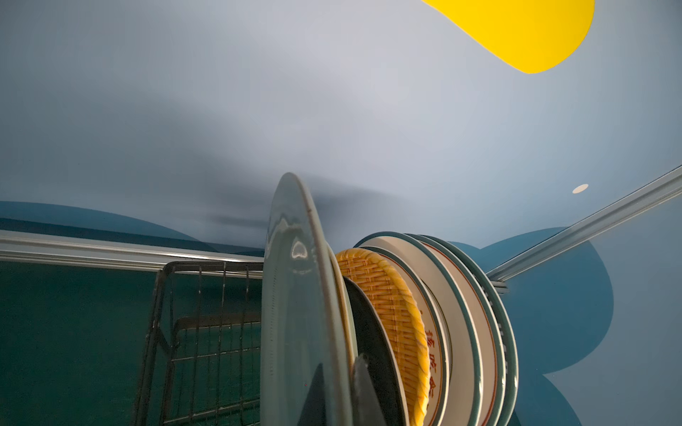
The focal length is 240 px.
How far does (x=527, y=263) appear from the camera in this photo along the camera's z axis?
692 mm

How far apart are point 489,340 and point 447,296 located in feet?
0.131

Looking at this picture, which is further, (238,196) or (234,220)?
(234,220)

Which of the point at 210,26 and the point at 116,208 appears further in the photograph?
the point at 116,208

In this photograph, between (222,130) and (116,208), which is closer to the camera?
(222,130)

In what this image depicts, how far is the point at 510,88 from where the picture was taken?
28.5 centimetres

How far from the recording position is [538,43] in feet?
0.818

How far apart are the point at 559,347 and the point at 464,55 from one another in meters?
0.724

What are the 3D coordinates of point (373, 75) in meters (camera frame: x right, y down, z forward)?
(0.039, -0.156, 0.250)

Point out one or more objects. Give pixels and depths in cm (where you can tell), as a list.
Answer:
- pale green plate (291, 295)
- dark navy plate (372, 350)
- orange woven plate (387, 313): 20.1 cm

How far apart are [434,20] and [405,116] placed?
0.293 feet

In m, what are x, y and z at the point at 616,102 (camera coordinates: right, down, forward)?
(0.376, -0.169, 0.322)

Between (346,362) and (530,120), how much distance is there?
0.408m

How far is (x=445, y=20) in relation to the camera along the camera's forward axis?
22.1 cm

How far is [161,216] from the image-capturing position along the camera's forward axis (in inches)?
14.99

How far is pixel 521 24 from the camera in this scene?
9.19 inches

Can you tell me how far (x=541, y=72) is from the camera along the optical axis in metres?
0.275

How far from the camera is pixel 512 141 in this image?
0.352 metres
